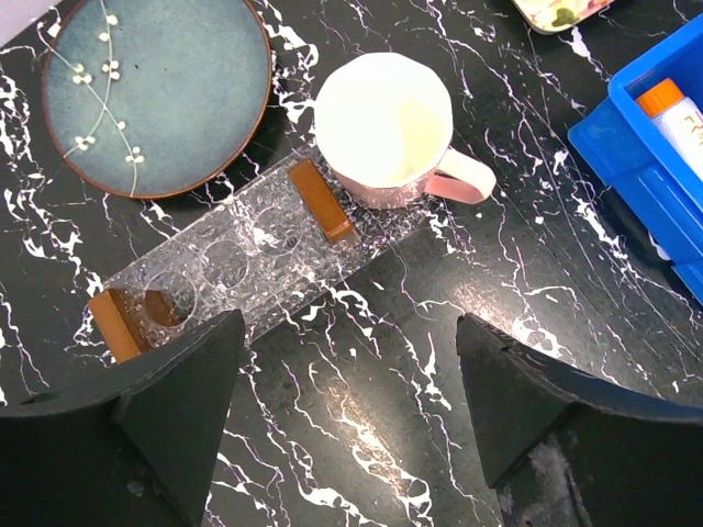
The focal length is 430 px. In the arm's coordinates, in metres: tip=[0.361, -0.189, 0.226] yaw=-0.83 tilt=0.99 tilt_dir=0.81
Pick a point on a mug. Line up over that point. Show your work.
Mug: pixel (385, 125)
Spot straight below the gripper: (376, 320)
Offset right in the image ≈ 0.010 m
Offset up in the image ≈ 0.119 m
Image right, in the arm's axes = (cos(yaw), sin(yaw)) = (cos(-0.83), sin(-0.83)) = (0.675, -0.738)
Image up, in the arm's axes = (-sin(yaw), cos(yaw)) = (0.738, 0.675)
Move = offset right * image right + offset up * image up = 0.010 * (0.675, -0.738) + 0.119 * (0.738, 0.675) = (0.095, 0.073) m
Target = tip + move = (0.361, -0.189) + (0.095, 0.073) = (0.456, -0.116) m
Length of the move = sqrt(0.095^2 + 0.073^2) = 0.120 m
Lined up to begin with (within 0.02 m)? 0.120 >= 0.02, so no
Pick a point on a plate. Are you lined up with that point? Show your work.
Plate: pixel (157, 85)
Spot straight below the gripper: (376, 320)
Offset right in the image ≈ -0.201 m
Offset up in the image ≈ 0.213 m
Image right, in the arm's axes = (cos(yaw), sin(yaw)) = (cos(-0.83), sin(-0.83)) = (0.675, -0.738)
Image up, in the arm's axes = (-sin(yaw), cos(yaw)) = (0.738, 0.675)
Move = offset right * image right + offset up * image up = -0.201 * (0.675, -0.738) + 0.213 * (0.738, 0.675) = (0.022, 0.292) m
Target = tip + move = (0.361, -0.189) + (0.022, 0.292) = (0.383, 0.103) m
Length of the move = sqrt(0.022^2 + 0.292^2) = 0.293 m
Lined up (within 0.02 m)? 0.293 >= 0.02, so no
